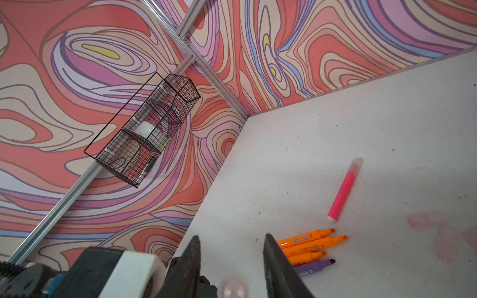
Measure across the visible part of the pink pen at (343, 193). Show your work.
Real size ≈ 13.8 cm
Endpoints: (331, 221), (359, 157)
Size in the image = √((359 - 331)² + (221 - 157)²) = 70 px
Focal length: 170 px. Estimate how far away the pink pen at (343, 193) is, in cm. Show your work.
Distance = focal length × real size / size in the image = 170 × 13.8 / 70 = 33.5 cm
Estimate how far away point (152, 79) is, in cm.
65.0
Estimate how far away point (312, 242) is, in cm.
30.6
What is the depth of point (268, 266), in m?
0.077
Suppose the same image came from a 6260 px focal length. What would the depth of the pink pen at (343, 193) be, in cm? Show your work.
Distance = focal length × real size / size in the image = 6260 × 13.8 / 70 = 1234.1 cm
